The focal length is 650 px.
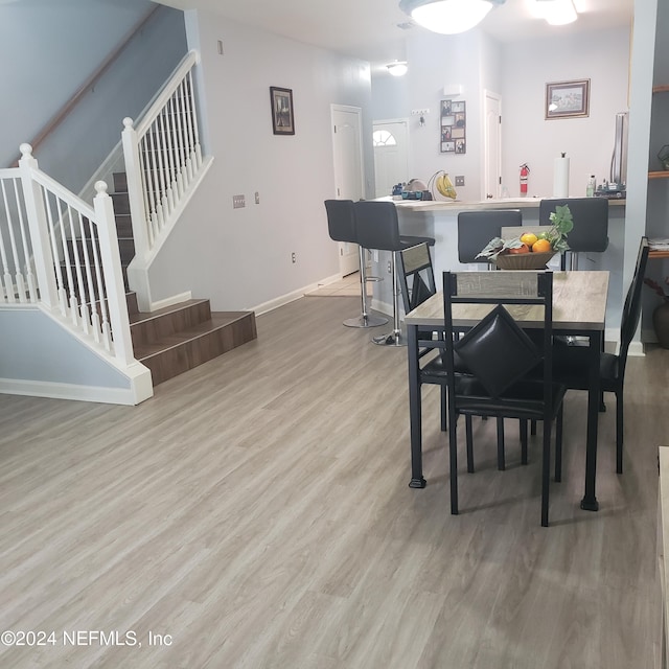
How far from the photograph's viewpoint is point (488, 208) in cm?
505

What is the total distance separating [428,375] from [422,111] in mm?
5278

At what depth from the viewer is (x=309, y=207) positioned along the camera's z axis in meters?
7.67

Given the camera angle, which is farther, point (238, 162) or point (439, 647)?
point (238, 162)

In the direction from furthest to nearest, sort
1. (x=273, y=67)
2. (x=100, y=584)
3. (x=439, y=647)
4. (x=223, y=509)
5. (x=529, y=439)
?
(x=273, y=67), (x=529, y=439), (x=223, y=509), (x=100, y=584), (x=439, y=647)

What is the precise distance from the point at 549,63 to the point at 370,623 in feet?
25.1

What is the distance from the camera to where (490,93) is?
7531 millimetres

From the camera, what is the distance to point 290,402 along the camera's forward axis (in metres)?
4.09

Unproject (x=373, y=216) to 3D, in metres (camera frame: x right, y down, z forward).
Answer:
(0.30, -0.91, 5.06)

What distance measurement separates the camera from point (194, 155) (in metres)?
5.79

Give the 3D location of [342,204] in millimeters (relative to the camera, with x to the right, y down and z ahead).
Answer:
(66, -1100, 5527)

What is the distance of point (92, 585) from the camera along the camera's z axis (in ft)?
7.66

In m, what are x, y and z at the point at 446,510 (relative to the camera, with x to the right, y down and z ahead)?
(0.46, 0.73, 2.69)

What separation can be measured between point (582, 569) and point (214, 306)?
446 centimetres

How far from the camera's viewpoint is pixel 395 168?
10484mm

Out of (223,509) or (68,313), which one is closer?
(223,509)

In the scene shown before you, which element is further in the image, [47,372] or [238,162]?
[238,162]

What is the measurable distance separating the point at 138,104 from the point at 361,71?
3.40 metres

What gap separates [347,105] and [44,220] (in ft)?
16.9

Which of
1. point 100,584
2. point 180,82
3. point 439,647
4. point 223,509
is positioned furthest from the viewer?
point 180,82

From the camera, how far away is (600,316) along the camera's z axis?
2430 millimetres

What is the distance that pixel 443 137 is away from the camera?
7.30 m

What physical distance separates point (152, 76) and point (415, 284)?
4.68 metres
